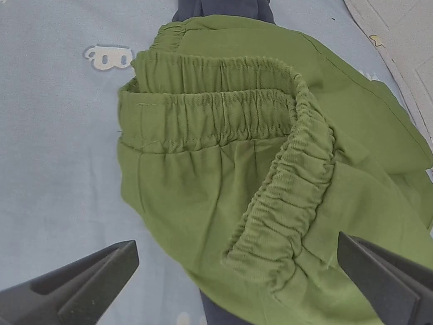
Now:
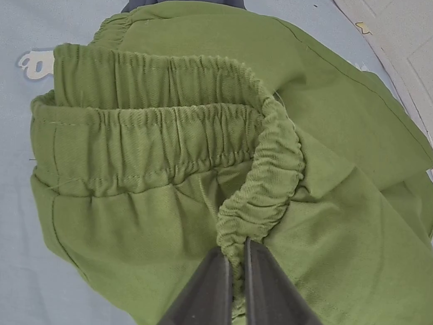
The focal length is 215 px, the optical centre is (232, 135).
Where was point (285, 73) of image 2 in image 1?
[308, 79]
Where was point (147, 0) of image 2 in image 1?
[194, 11]
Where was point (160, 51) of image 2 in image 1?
[213, 56]
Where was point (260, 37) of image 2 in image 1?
[289, 49]
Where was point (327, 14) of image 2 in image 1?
[344, 27]
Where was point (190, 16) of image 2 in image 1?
[235, 30]
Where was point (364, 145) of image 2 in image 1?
[368, 140]
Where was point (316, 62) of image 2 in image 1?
[332, 71]
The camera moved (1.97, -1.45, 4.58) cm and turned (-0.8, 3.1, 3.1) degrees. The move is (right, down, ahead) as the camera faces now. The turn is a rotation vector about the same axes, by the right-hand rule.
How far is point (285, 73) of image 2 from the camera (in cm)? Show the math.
Match in image 1: (308, 79)
Lens distortion: small
Corrected for the turn = (308, 79) rotated by (0.8, -3.1, -3.1) degrees = (292, 73)
Shift in x = 292 - 285 = 7 px, too small to triangulate
Estimated depth ≈ 16.1 cm
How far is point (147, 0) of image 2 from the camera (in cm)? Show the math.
Match in image 1: (194, 11)
Lens distortion: too large to triangulate
Estimated depth ≈ 18.7 cm
